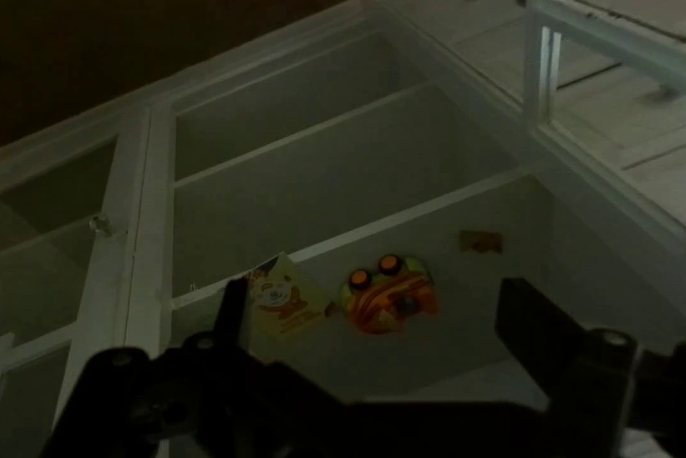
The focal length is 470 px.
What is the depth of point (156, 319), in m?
0.547
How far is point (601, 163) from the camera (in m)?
0.406
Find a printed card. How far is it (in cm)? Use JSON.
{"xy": [286, 299], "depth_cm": 62.0}
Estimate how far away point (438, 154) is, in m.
0.851
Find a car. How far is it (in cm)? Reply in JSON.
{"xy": [388, 295], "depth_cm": 57.8}
